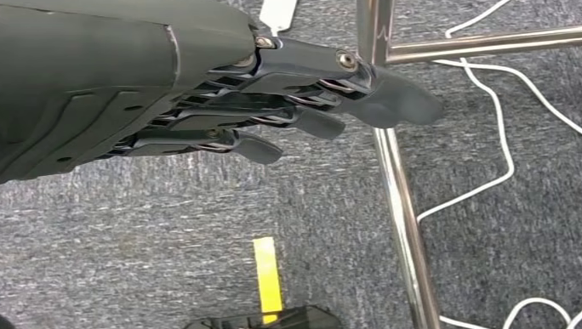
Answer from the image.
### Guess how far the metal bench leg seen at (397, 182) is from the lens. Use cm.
6.0 cm

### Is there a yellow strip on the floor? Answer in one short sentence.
Yes, there is a yellow strip on the floor.

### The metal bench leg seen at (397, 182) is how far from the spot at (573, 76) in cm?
4.0 cm

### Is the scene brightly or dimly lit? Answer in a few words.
Fairly brightly lit

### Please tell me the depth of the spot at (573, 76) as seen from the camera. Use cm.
6.5 cm

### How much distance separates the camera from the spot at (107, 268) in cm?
6.2 cm

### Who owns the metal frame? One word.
Unknown

